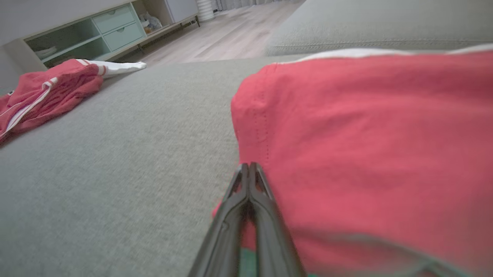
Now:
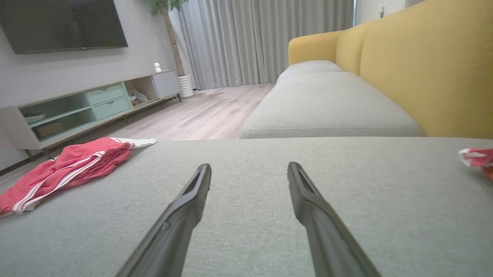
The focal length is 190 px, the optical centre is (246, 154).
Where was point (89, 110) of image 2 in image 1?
[100, 39]
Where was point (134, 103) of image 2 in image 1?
[147, 30]
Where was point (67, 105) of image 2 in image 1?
[77, 36]
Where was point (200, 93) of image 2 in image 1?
[221, 14]
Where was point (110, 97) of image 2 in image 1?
[120, 22]
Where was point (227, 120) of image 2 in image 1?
[252, 46]
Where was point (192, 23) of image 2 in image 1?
out of view
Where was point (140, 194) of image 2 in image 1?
[85, 146]
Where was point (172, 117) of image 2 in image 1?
[190, 45]
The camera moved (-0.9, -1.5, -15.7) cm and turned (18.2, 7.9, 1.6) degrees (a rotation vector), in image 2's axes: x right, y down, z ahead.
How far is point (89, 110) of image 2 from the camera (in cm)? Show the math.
In image 1: (100, 39)
Lens distortion: too large to triangulate
Depth ≈ 183.4 cm
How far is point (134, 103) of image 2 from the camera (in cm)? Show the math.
In image 1: (147, 30)
Lens distortion: small
Corrected for the turn = (147, 30) rotated by (-18.2, -7.9, -1.6) degrees = (125, 100)
Parallax in x = 125 - 134 = -9 px, too small to triangulate
Depth ≈ 241.0 cm
